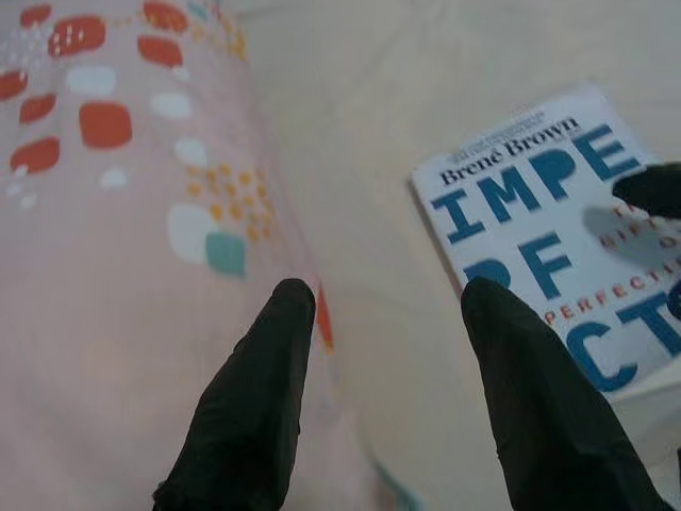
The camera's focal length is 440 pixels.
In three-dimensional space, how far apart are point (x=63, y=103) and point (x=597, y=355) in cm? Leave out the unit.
31.1

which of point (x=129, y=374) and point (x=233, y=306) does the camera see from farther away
point (x=233, y=306)

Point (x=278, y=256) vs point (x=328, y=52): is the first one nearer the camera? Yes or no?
Yes

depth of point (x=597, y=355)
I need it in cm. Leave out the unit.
23.7

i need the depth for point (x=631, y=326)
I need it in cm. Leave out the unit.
23.9

